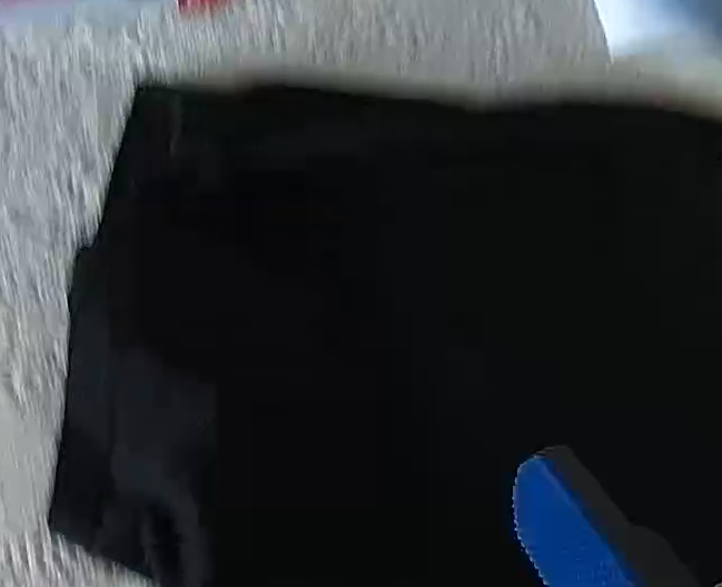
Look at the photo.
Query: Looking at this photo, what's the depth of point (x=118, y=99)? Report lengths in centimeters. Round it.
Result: 28
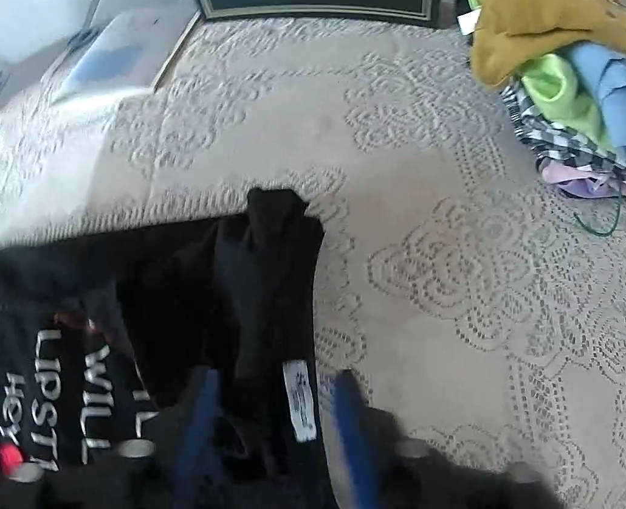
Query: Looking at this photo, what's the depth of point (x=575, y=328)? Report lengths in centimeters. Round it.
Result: 20
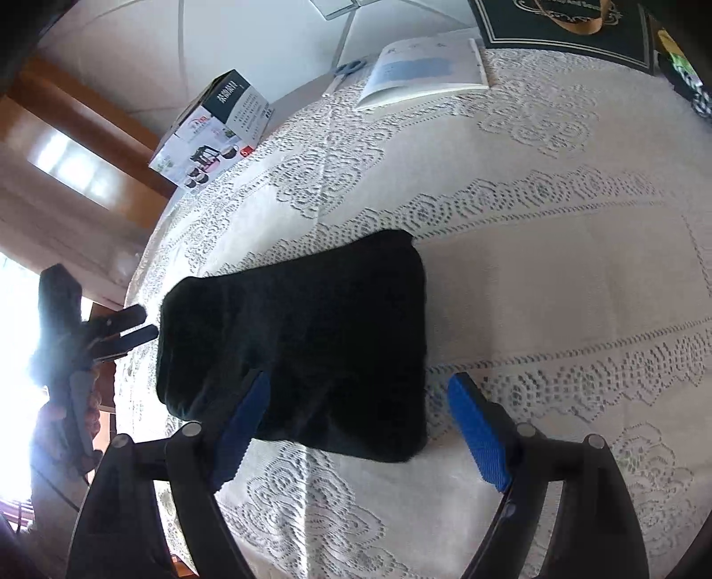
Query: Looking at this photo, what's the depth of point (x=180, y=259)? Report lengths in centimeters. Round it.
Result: 41
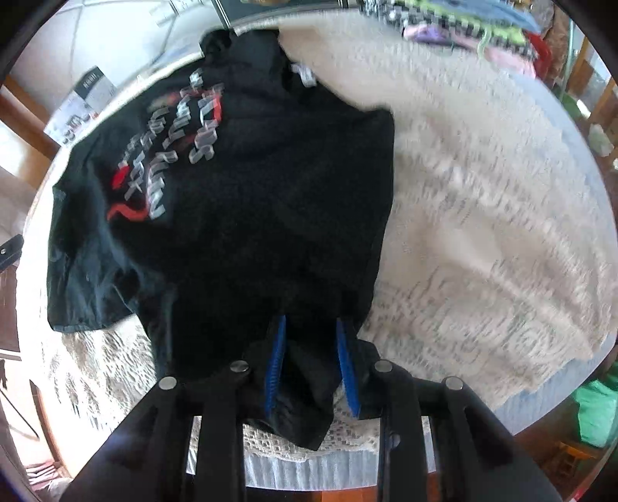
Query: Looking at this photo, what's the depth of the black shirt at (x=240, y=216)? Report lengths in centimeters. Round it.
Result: 15
